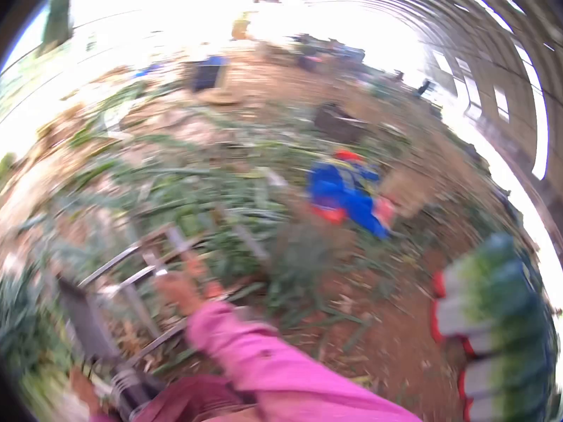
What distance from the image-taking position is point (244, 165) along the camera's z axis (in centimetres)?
132.6

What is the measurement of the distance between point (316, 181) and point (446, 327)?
127.0cm

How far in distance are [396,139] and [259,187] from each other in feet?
6.934

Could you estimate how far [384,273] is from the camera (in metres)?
1.104

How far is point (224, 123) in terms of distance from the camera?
4.977 feet

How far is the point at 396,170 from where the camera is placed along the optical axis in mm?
1776

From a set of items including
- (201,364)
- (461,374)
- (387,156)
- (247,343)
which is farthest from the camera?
(387,156)

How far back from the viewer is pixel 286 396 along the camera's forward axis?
8.63 inches

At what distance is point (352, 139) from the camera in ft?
6.462

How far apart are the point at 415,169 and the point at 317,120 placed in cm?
114.3

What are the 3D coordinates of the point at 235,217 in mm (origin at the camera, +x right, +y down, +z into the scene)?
(-199, 26, 918)

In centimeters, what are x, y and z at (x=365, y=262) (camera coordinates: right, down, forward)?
(46.0, 28.3, 110.5)

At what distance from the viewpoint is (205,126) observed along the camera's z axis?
4.722 feet

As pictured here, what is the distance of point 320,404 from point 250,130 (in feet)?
5.505

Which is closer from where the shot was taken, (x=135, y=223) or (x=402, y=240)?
(x=135, y=223)

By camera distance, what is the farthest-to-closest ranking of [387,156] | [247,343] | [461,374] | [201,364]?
[387,156]
[461,374]
[201,364]
[247,343]

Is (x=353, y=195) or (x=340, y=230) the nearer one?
(x=340, y=230)

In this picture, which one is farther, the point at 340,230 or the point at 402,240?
the point at 402,240

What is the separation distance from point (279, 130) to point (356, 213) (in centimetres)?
93.8

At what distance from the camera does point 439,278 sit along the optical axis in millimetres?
1133

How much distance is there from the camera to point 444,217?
5.811 feet

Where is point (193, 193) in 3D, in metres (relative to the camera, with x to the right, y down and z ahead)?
(-0.442, -0.091, 1.017)

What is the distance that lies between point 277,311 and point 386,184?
4.448ft
